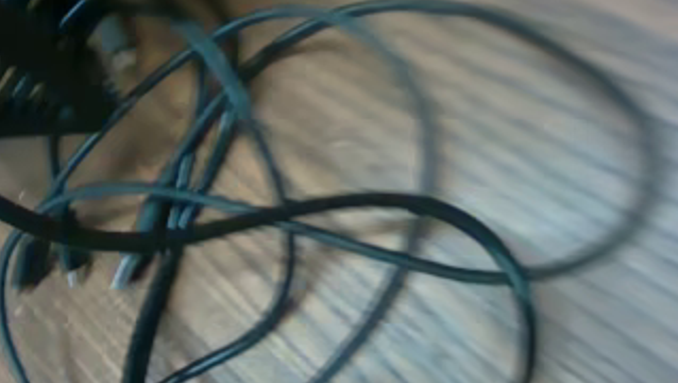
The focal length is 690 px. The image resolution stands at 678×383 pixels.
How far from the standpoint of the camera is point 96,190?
0.269m

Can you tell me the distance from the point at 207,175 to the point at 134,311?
0.059 meters

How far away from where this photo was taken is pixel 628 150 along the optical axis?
0.719 ft

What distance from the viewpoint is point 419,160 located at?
0.236m

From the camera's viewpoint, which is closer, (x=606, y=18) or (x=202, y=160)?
(x=606, y=18)

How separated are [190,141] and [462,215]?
10.4 centimetres

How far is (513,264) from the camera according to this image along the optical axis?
22.2 cm

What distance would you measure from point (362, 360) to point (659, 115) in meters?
0.119

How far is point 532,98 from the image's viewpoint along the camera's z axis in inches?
9.04

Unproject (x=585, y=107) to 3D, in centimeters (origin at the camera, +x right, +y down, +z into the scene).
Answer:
(7.6, -2.6, 22.5)

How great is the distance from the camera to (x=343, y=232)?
23.9 cm

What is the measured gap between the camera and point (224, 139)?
25.7cm

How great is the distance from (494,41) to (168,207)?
129 millimetres

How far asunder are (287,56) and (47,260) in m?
0.128

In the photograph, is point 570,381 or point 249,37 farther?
point 249,37

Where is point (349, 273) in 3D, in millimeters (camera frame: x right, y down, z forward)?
(3, 28, 236)

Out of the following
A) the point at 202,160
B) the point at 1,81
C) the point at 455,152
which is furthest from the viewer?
the point at 202,160

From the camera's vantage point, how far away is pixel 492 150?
9.07 inches

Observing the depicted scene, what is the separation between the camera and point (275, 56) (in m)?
0.258

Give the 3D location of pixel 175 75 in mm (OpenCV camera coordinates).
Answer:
(-65, -46, 269)

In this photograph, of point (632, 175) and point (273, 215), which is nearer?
point (632, 175)

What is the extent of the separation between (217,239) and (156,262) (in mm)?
28

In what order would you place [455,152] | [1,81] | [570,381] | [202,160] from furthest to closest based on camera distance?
[202,160]
[455,152]
[570,381]
[1,81]
